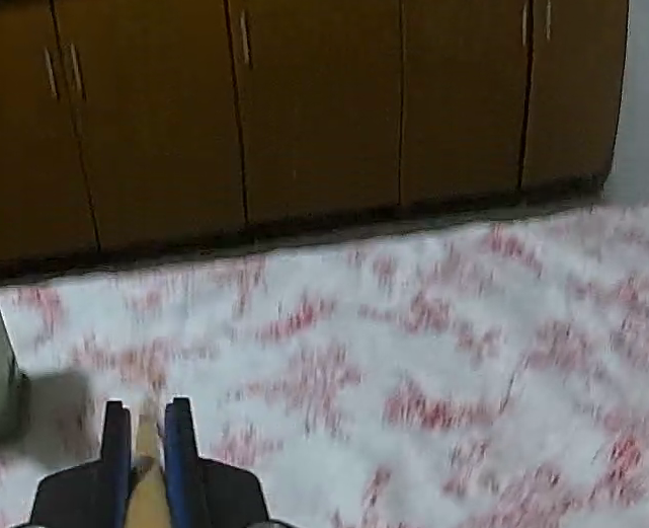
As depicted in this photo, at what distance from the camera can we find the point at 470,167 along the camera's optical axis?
168.9cm

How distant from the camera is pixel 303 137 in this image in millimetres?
1506

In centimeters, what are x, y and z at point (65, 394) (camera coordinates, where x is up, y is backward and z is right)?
(-7.2, -31.1, -13.8)

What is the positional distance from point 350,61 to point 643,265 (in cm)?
112.0

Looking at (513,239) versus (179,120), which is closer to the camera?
(513,239)

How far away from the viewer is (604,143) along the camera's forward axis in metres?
1.780

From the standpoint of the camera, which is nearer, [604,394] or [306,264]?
[604,394]

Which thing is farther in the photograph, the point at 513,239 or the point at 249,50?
the point at 249,50

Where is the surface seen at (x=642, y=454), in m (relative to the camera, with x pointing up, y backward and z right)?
(-0.094, -0.284, 0.172)

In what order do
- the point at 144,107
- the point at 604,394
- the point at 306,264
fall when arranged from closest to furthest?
the point at 604,394 → the point at 306,264 → the point at 144,107

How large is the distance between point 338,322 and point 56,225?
126.5 centimetres

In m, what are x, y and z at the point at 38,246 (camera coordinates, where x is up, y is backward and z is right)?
(0.045, -1.456, -0.717)

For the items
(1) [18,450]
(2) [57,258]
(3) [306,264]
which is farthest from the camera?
(2) [57,258]

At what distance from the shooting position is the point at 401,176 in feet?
5.402

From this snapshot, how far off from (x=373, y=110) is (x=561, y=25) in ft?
1.992

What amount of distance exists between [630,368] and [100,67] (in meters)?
1.254

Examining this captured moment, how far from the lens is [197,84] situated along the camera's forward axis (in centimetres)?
136.3

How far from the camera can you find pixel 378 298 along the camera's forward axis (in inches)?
15.68

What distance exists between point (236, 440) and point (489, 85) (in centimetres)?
147.6

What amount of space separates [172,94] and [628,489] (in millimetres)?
1294

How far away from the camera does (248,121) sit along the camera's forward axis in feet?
4.747

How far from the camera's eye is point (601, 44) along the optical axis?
62.89 inches

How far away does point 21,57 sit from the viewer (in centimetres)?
120.4
